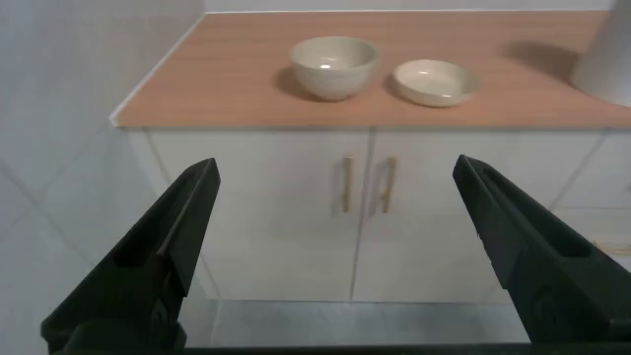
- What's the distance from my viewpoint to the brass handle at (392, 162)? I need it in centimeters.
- Looks like 56 centimeters.
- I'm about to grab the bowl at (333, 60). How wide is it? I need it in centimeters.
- Probably around 12 centimeters.
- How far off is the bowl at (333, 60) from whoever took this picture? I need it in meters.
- Roughly 0.57 meters from the viewpoint.
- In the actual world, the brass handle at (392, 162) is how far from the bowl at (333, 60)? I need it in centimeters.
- The distance is about 21 centimeters.
